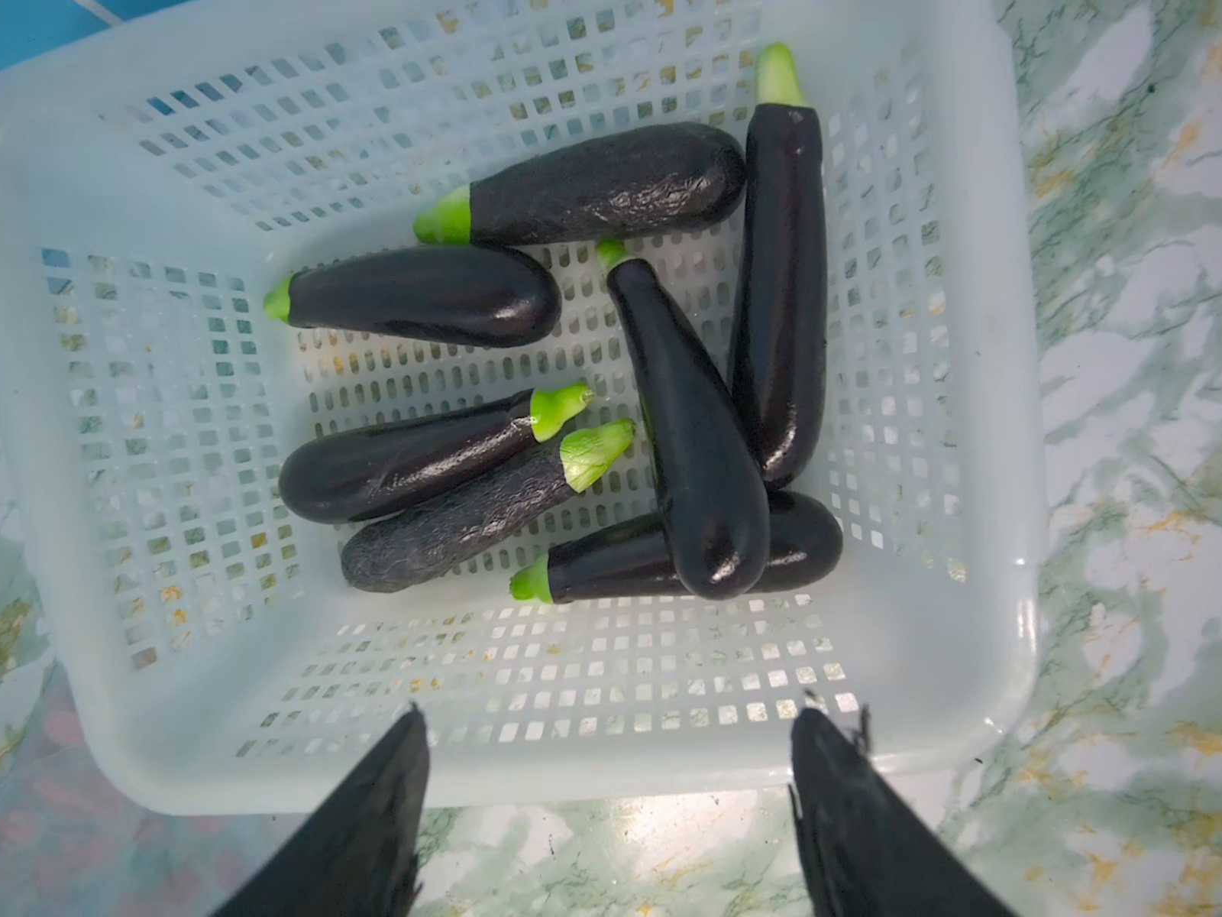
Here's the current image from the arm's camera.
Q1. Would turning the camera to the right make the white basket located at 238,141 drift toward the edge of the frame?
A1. Yes.

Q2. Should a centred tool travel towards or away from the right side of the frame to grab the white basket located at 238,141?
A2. Away from.

